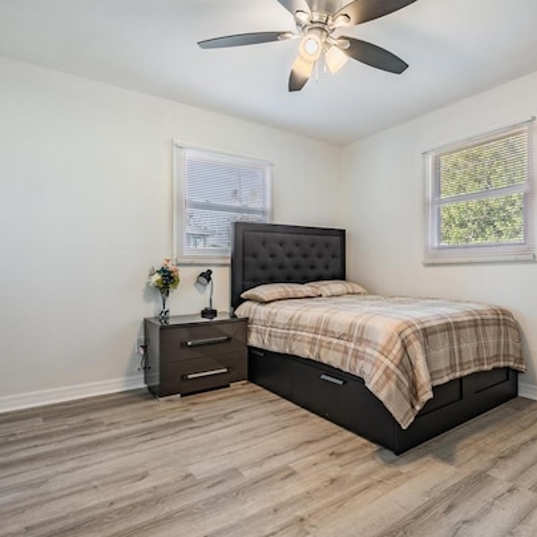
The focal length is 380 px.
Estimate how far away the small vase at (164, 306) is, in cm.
335.5
